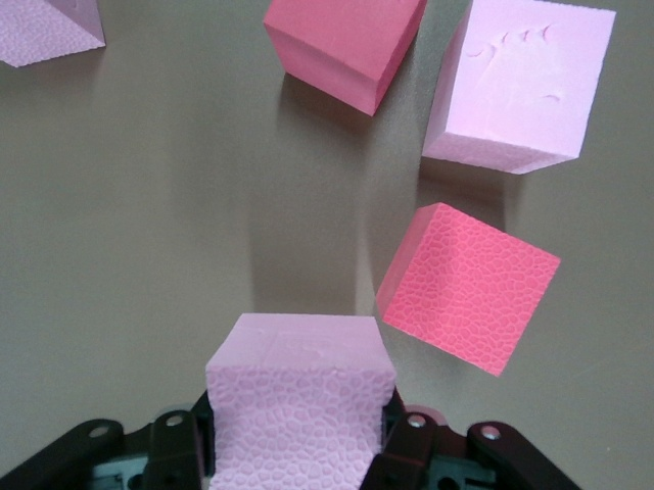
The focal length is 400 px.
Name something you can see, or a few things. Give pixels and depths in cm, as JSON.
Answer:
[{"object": "pink block", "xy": [301, 398], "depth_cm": 12.6}]

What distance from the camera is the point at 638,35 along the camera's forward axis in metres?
0.223

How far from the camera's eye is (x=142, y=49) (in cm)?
23.9

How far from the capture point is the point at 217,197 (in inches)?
9.54

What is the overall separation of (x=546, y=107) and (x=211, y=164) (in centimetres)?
18.1

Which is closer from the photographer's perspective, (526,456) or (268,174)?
(526,456)

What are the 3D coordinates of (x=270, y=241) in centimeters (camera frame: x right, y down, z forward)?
(-3.7, -0.5, 24.2)

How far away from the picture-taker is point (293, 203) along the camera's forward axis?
0.787 ft

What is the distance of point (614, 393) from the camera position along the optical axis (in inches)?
9.28

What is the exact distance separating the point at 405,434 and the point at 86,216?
0.770ft

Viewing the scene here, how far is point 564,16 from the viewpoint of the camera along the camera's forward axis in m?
0.169

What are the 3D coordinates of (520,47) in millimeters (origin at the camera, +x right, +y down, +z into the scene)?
(83, -88, 171)

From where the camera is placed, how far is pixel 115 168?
0.803 feet

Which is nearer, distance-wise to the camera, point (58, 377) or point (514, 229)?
point (514, 229)

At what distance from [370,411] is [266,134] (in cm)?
17.2

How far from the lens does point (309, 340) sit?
145 mm

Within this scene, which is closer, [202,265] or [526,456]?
[526,456]

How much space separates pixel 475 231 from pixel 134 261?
0.202m
